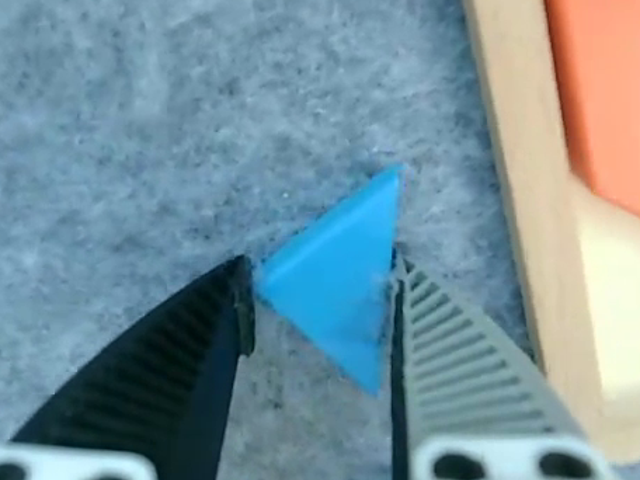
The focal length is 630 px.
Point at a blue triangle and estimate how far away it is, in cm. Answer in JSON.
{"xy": [336, 268], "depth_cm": 11.0}
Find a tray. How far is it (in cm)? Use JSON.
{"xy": [483, 45], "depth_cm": 9.4}
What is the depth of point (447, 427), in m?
0.082
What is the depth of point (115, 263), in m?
0.116
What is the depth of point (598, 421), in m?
0.120
